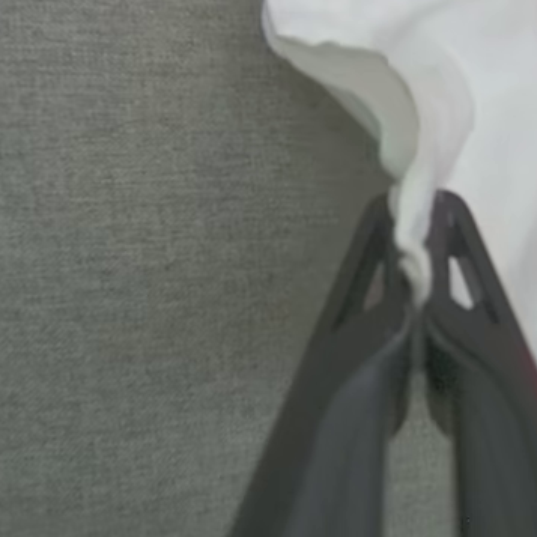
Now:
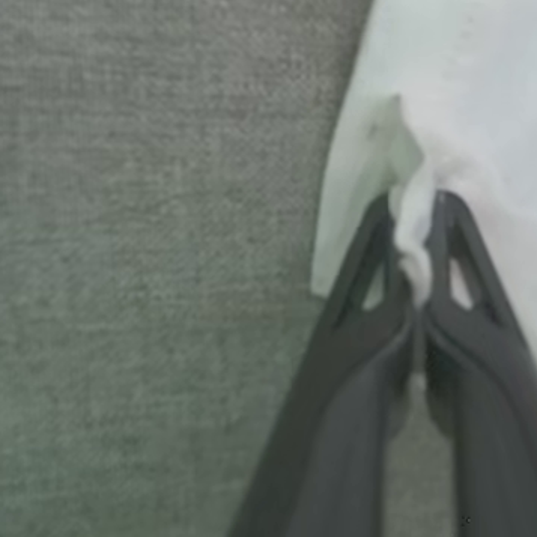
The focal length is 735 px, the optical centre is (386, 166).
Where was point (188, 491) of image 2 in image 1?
[145, 314]
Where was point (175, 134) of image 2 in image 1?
[127, 87]
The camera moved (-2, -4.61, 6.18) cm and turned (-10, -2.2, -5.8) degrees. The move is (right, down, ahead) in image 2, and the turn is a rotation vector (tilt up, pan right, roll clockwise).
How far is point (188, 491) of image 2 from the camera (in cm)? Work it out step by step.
In image 1: (145, 314)
Lens distortion: small
Corrected for the turn = (145, 314) rotated by (10, 2.2, 5.8) degrees = (173, 160)
Parallax in y = 160 - 491 = -331 px
Pixels from centre = 160 - 166 = -6 px
Depth = (focal length × move down - pixels from centre × move ahead) / parallax = (735 × (-4.61) - (-6) × 6.18) / (-331) = (-3388.35 - (-37.08)) / (-331) = -3351.27 / (-331) = 10.1 cm
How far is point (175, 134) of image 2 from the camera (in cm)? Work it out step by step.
In image 1: (127, 87)
Lens distortion: small
Corrected for the turn = (127, 87) rotated by (10, 2.2, 5.8) degrees = (165, -70)
Parallax in y = -70 - 134 = -204 px
Pixels from centre = -70 - 166 = -236 px
Depth = (focal length × move down - pixels from centre × move ahead) / parallax = (735 × (-4.61) - (-236) × 6.18) / (-204) = (-3388.35 - (-1458.48)) / (-204) = -1929.87 / (-204) = 9.5 cm
